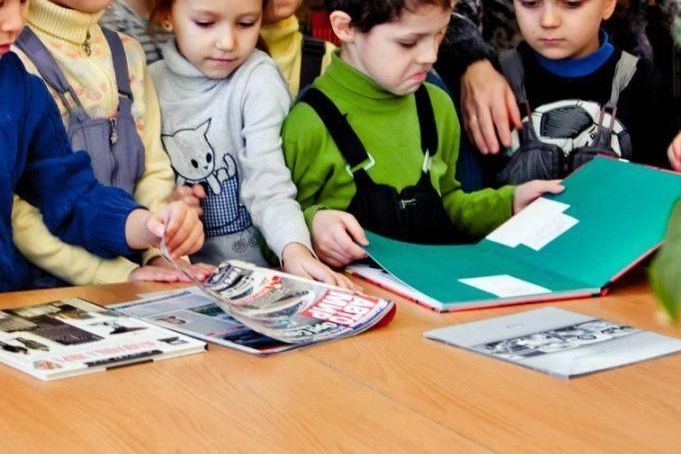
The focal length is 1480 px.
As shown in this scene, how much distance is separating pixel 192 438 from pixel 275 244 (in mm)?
809

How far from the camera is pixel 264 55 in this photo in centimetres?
242

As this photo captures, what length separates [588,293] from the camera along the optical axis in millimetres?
1972

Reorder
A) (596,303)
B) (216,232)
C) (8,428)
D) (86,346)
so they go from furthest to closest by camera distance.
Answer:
1. (216,232)
2. (596,303)
3. (86,346)
4. (8,428)

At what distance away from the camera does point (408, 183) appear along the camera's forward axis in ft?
7.81

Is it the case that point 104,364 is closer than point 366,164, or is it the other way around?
point 104,364

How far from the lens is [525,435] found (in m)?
1.40

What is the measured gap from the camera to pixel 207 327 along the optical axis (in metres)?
1.73

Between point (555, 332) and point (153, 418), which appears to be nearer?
point (153, 418)

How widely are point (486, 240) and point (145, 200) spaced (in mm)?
511

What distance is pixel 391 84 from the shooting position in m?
2.37

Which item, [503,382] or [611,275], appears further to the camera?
[611,275]

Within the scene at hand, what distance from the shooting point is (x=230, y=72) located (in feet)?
7.79

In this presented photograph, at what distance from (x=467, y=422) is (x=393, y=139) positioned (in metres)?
1.02

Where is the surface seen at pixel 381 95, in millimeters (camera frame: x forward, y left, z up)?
(2405, -65, 212)

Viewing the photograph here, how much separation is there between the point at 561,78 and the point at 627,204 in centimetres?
57

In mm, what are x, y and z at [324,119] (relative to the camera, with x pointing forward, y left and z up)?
(2360, 25, 171)

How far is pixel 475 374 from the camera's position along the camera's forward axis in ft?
5.24

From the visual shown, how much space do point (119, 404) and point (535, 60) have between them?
1.41 m

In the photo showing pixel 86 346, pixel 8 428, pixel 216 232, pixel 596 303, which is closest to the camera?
pixel 8 428

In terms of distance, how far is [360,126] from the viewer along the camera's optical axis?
238 cm

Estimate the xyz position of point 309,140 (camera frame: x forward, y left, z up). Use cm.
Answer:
(234, 5, 14)

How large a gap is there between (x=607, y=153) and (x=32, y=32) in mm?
983
